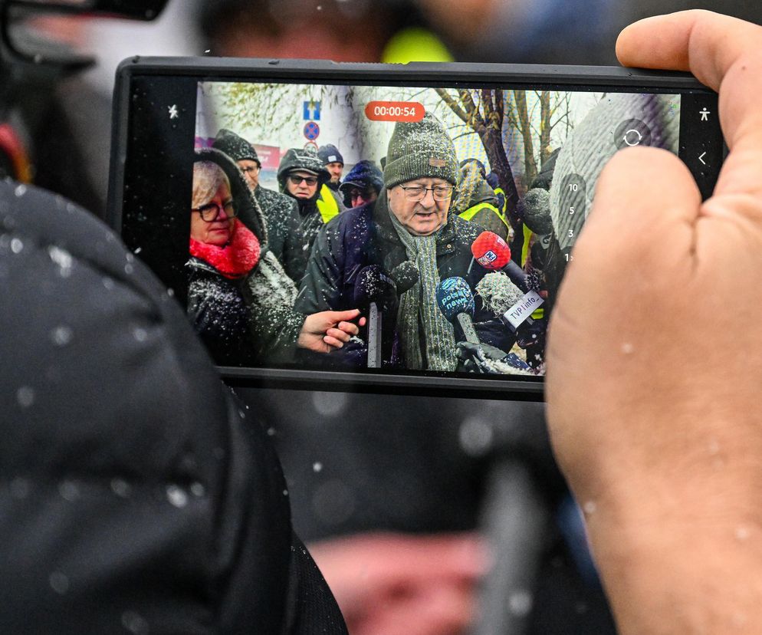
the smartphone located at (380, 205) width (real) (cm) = 9
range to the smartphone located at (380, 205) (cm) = 26
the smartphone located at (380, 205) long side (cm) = 16
